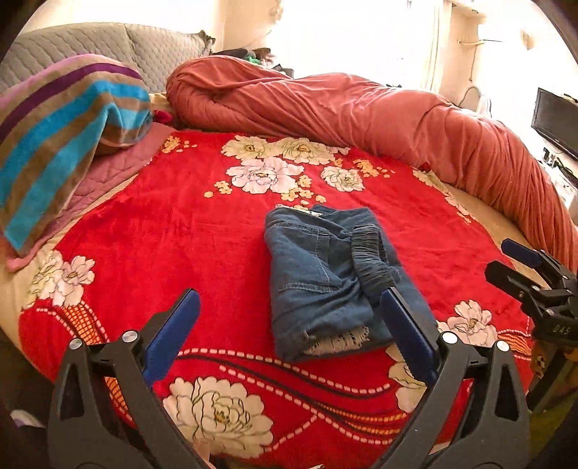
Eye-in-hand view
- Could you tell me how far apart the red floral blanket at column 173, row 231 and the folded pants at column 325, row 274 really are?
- About 23 cm, straight-line.
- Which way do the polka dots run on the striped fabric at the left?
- The fabric at the left has stripes, not polka dots.
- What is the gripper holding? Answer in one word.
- Nothing
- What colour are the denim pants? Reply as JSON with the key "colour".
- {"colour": "blue"}
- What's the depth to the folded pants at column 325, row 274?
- Depth: 21 cm.
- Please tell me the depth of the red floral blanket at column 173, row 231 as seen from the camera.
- Maybe 30 cm.
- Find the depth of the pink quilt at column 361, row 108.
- 61 cm from the camera.
